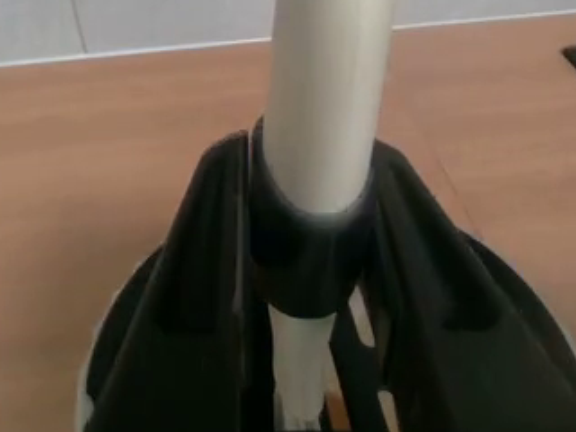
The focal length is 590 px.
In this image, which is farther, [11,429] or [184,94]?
[184,94]

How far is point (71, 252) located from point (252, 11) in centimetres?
32.9

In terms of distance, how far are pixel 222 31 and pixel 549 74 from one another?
33.1cm

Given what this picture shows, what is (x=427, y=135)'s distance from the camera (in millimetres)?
501

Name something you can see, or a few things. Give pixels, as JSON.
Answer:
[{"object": "holder", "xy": [90, 391]}, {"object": "cream utensil handle", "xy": [335, 51]}]

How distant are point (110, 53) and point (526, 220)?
43.2cm

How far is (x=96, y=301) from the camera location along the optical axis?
392 millimetres

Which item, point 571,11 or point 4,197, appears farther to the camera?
point 571,11

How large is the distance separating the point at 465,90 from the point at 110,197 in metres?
0.332

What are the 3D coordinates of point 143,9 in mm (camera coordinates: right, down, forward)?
(-149, -210, 577)

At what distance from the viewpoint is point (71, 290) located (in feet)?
1.298

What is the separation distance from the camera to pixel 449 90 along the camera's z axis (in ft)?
1.771

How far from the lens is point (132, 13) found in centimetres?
57.9

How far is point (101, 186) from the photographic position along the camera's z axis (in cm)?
46.2

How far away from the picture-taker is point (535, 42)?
0.598 meters

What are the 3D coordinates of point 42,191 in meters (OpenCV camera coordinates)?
(-0.196, -0.019, 0.453)

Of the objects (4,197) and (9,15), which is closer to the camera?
(4,197)

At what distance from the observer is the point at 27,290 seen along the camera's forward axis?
0.393 m
